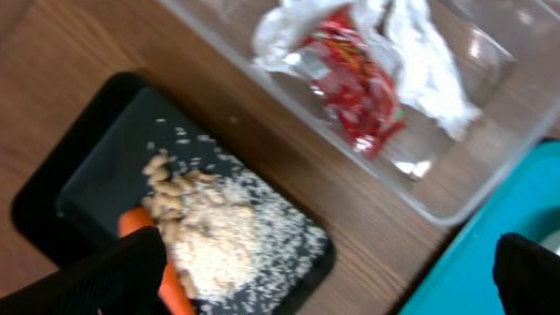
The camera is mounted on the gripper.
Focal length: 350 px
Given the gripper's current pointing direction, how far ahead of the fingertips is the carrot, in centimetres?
18.5 centimetres
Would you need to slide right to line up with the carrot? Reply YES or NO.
NO
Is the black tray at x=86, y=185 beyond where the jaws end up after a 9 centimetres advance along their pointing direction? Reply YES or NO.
YES
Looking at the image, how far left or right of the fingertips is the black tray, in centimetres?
25.3 centimetres to the left
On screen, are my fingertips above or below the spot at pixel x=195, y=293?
above
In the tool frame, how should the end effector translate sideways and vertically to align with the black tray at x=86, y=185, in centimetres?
25.3 centimetres to the left, 14.3 centimetres down
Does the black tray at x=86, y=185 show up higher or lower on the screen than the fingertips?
higher
